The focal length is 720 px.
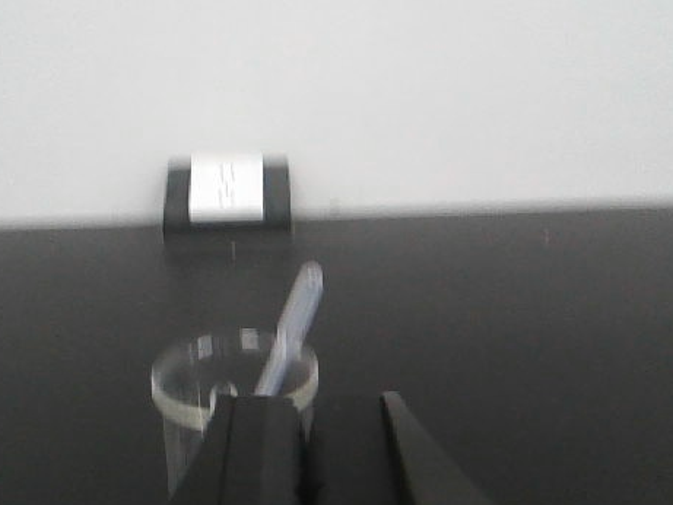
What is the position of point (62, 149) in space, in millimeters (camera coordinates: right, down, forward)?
(-326, -123, 848)

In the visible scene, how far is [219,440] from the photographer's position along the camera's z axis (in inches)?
4.01

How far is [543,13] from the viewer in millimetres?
842

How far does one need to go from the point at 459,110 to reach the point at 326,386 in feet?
1.570

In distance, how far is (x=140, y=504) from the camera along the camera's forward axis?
38.3 cm

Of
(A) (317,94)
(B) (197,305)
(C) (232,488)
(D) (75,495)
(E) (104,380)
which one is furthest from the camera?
(A) (317,94)

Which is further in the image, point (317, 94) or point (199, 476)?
point (317, 94)

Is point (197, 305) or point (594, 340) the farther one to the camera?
point (197, 305)

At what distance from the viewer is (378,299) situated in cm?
64.2

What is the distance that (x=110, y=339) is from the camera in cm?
57.7

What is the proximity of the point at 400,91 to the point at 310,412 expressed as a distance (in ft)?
2.560

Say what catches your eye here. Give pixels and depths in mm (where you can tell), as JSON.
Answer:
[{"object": "glass beaker", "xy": [190, 384]}, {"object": "wall socket", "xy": [227, 194], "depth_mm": 826}, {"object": "white pipette", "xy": [294, 315]}]

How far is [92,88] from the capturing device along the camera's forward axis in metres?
0.829

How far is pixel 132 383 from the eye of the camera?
50.8 centimetres

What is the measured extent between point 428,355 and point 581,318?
145 millimetres

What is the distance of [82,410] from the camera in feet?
1.552

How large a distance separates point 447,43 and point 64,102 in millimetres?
449

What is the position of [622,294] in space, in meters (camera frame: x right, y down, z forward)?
(0.250, 0.037, 0.647)
